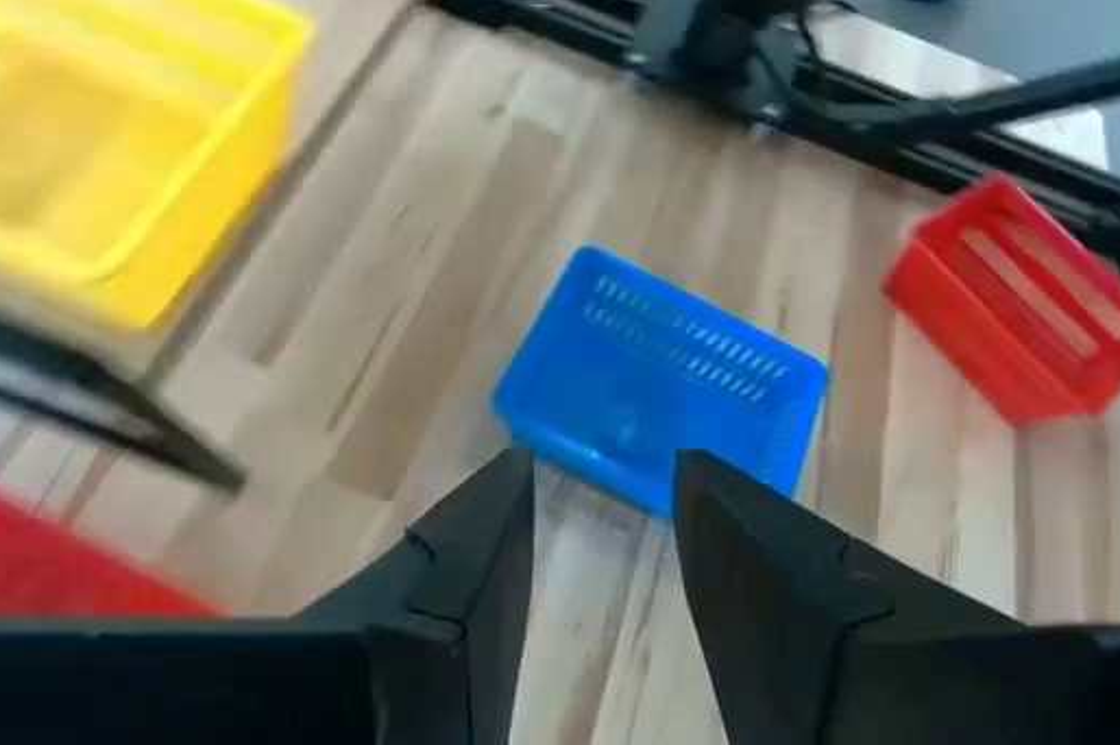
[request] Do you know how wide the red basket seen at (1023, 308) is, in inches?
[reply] It measures about 6.1 inches.
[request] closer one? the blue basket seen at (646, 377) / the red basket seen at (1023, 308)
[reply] I'd say the blue basket.
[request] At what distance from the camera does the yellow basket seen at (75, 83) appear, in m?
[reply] 0.271 metres.
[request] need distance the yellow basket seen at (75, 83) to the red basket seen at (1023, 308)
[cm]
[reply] It comes to 57.1 centimetres.
